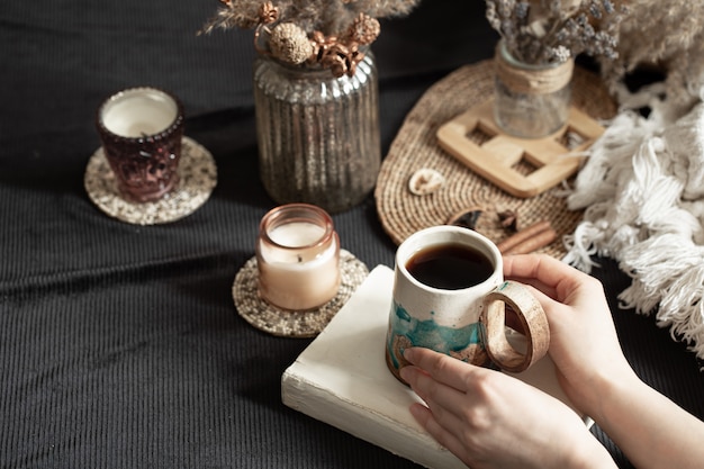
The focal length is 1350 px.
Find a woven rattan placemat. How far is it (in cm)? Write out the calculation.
Pixel: (458, 174)
Endpoints: (375, 192), (615, 111)
Size in the image = √((615 − 375)² + (192 − 111)²) = 253 px
Physical size ≈ 27.3 cm
Distance from the camera = focal length × physical size / size in the image = 1350 × 27.3 / 253 = 145.7 cm
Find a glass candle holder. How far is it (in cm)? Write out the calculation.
Pixel: (142, 141)
Endpoints: (137, 88), (147, 200)
Size in the image = √((147 − 137)² + (200 − 88)²) = 112 px
Physical size ≈ 11.8 cm
Distance from the camera = focal length × physical size / size in the image = 1350 × 11.8 / 112 = 142.2 cm
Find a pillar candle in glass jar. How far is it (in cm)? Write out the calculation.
Pixel: (298, 256)
Endpoints: (296, 204), (299, 309)
Size in the image = √((299 − 296)² + (309 − 204)²) = 105 px
Physical size ≈ 10.1 cm
Distance from the camera = focal length × physical size / size in the image = 1350 × 10.1 / 105 = 129.9 cm
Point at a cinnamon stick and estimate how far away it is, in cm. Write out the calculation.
Pixel: (523, 236)
Endpoints: (498, 249), (549, 223)
Size in the image = √((549 − 498)² + (249 − 223)²) = 57 px
Physical size ≈ 5.7 cm
Distance from the camera = focal length × physical size / size in the image = 1350 × 5.7 / 57 = 135.0 cm
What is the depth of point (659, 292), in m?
1.298
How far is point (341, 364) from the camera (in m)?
1.227
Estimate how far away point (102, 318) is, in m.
1.322
